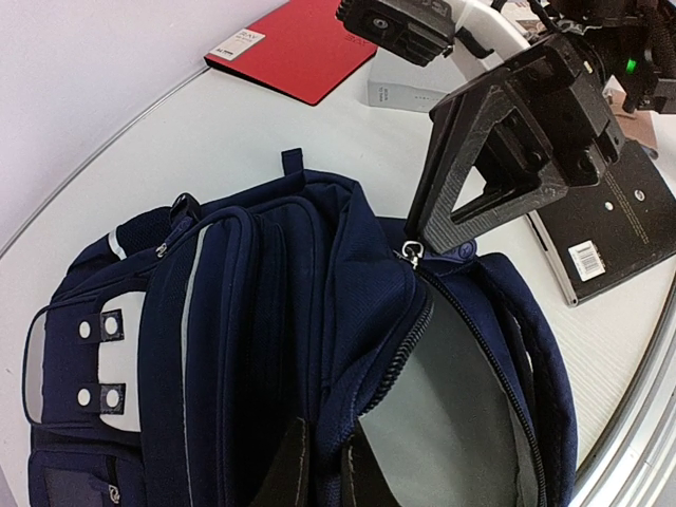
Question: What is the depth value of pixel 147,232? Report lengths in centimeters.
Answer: 30.8 centimeters

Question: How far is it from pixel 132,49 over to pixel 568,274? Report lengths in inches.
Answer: 25.5 inches

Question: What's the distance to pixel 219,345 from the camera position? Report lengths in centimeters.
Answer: 16.6 centimeters

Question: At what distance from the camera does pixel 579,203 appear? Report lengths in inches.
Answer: 12.2 inches

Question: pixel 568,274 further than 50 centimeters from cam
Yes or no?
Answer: No

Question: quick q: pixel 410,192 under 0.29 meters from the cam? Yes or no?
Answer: No

